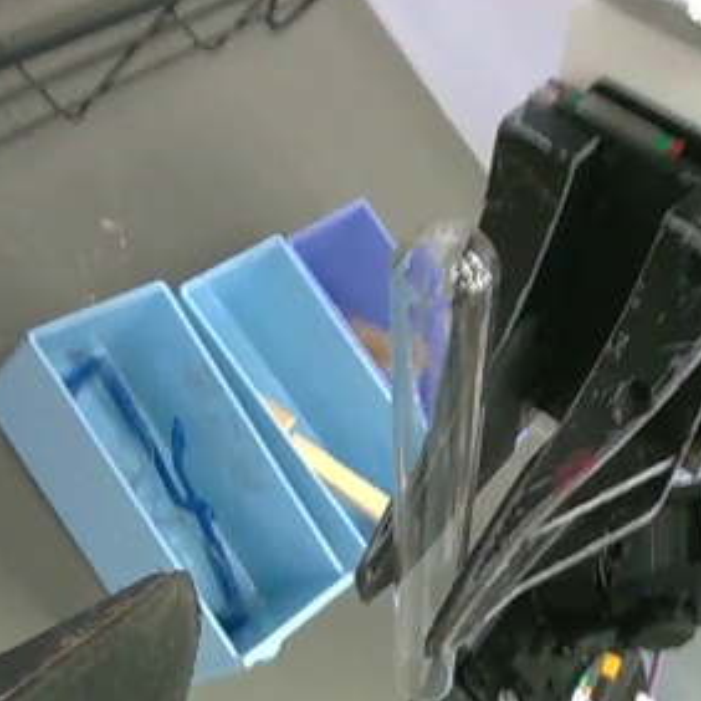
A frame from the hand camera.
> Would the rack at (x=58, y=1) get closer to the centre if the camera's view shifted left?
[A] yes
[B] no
[A]
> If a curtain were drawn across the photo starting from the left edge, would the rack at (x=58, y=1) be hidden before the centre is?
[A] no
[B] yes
[B]
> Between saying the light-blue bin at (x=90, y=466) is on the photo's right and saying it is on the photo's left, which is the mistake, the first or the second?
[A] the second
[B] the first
[B]
